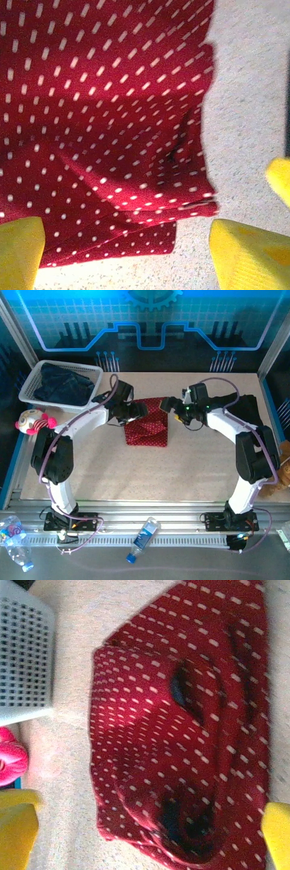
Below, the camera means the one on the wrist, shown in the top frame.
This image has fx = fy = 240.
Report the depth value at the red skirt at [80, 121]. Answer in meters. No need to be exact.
0.18 metres

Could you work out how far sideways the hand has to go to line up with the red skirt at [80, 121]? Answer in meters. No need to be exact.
Left by 0.04 metres

